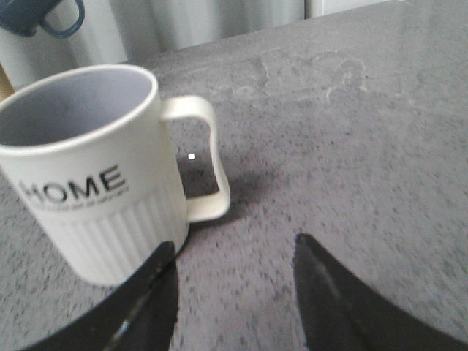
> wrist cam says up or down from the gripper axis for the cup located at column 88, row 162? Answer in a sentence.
The answer is up.
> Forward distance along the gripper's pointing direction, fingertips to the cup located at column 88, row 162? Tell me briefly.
About 0.036 meters, forward only.
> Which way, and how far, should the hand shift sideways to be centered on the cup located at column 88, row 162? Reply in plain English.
Roughly 0.059 meters left for the cup located at column 88, row 162.
